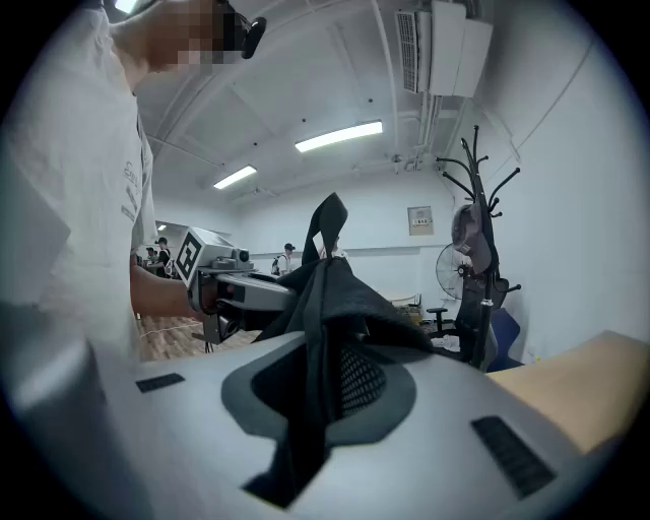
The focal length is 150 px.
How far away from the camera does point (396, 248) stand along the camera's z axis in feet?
9.360

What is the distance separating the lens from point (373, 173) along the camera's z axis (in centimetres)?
301.9

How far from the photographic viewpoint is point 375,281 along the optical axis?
2.982m

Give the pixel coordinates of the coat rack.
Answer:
(488, 317)

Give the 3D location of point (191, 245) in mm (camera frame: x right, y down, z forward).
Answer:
(-181, -18, 167)

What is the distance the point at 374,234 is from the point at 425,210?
3.711 feet

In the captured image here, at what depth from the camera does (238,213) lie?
4.401 m

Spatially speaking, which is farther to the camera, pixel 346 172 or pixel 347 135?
pixel 346 172

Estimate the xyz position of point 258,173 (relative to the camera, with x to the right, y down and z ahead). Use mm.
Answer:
(-1613, -2037, 3217)

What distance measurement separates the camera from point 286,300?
156 mm

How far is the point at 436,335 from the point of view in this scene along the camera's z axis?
119.7 centimetres

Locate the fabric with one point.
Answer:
[327,326]

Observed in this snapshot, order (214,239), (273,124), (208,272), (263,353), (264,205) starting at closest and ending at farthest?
(263,353), (208,272), (214,239), (273,124), (264,205)

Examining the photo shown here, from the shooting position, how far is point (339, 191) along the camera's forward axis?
3.261m

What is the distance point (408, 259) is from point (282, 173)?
333.3 cm

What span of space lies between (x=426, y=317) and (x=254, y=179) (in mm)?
4925

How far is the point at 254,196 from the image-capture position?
3984 mm

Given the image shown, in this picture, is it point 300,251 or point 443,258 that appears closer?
point 443,258

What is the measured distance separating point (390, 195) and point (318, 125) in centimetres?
190.0
